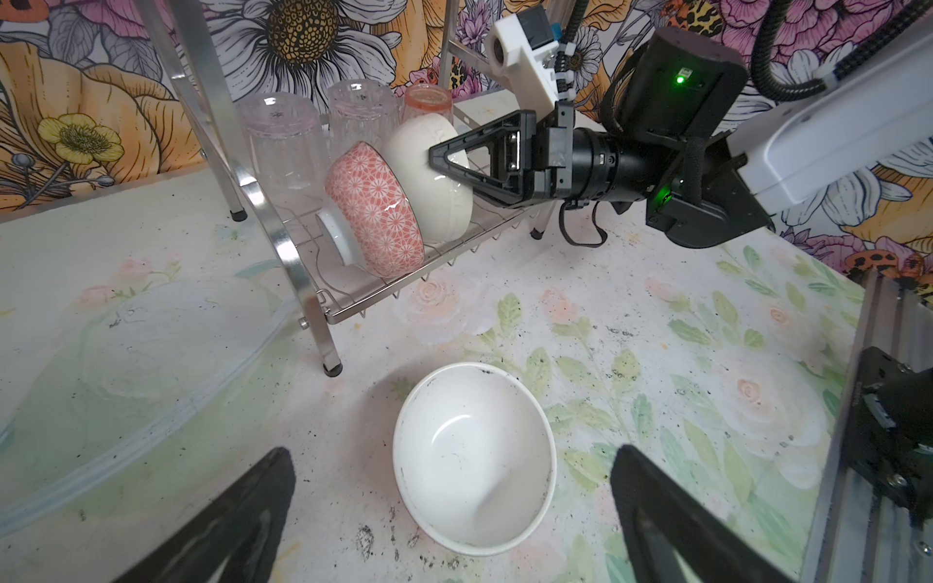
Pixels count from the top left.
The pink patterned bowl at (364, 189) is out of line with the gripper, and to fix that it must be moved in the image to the right.
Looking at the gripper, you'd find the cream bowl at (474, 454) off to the right in this shot.
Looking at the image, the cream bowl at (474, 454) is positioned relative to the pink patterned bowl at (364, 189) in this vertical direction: down.
